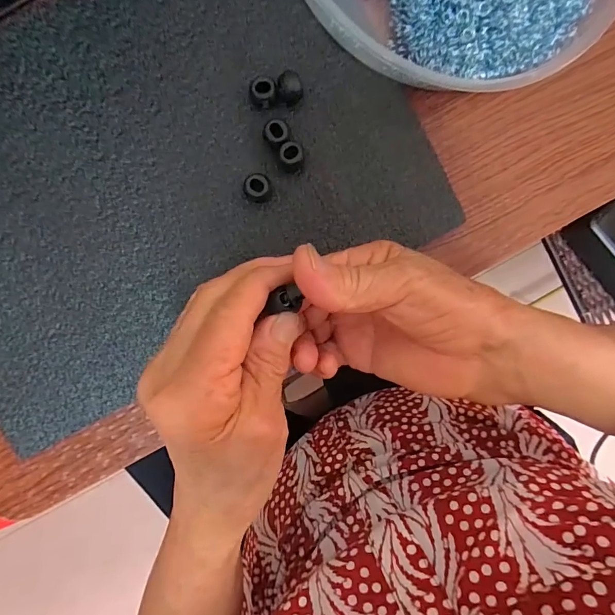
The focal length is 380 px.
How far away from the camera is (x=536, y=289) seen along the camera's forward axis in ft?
2.56

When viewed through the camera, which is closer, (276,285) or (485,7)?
(276,285)

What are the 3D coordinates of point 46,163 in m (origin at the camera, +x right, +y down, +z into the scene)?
(-0.168, -0.093, 0.246)

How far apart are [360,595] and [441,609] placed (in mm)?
42

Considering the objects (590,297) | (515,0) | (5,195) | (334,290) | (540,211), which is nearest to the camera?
(334,290)

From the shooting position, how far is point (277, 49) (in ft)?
0.82

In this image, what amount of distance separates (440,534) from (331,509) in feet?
0.27

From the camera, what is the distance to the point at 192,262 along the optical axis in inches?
9.89

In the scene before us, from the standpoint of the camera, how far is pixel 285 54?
25.0 centimetres

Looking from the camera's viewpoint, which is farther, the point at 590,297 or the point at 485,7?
the point at 590,297

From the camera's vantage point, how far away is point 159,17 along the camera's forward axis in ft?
0.81

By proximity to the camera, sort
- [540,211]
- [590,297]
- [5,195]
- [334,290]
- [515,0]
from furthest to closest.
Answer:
[590,297] → [540,211] → [5,195] → [515,0] → [334,290]

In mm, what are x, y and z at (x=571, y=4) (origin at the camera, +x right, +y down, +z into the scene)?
(159, -182, 231)

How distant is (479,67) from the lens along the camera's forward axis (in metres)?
0.23

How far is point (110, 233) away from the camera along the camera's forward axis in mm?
249

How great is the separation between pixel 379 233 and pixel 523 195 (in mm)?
110

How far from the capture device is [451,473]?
0.25 meters

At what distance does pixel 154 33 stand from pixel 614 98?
1.036 feet

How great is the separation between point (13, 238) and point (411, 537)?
30.7 cm

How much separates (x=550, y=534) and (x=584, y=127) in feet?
0.87

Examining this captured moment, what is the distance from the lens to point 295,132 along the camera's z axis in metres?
0.25

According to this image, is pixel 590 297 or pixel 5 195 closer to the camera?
pixel 5 195

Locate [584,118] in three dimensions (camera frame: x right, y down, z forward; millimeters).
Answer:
(196, -133, 270)
